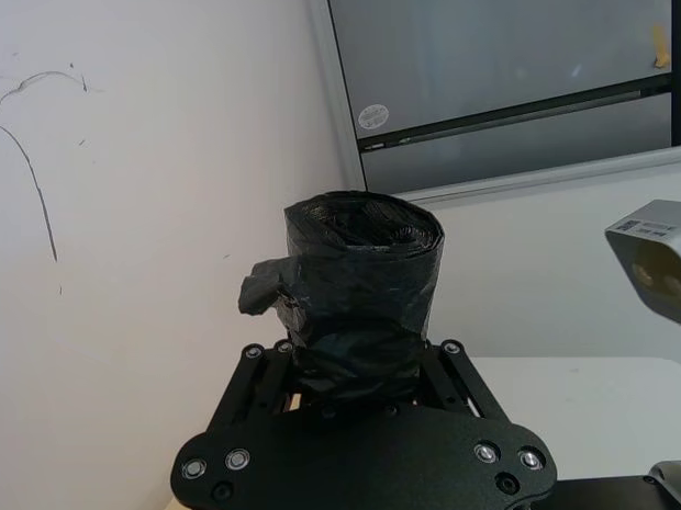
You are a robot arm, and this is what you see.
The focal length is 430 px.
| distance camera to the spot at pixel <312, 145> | 82.6 cm |
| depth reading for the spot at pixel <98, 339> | 35.5 cm |
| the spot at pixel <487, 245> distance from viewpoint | 78.3 cm |
